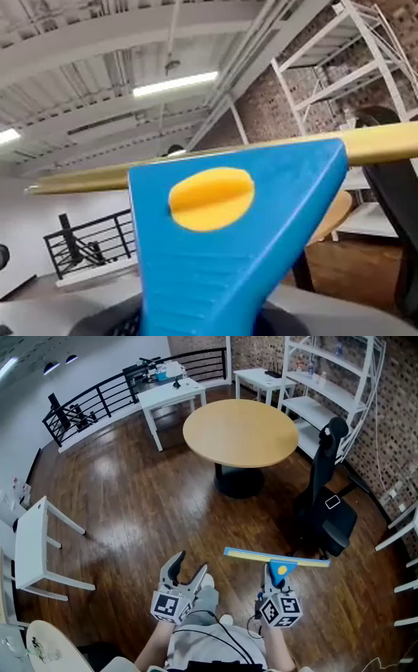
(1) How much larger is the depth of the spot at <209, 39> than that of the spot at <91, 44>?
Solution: 1.21 metres.
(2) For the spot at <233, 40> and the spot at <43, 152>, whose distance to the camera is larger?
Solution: The spot at <43, 152>.
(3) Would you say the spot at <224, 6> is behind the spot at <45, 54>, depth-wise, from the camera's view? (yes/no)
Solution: Yes.
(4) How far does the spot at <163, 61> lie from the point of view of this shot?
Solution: 2.98 metres.
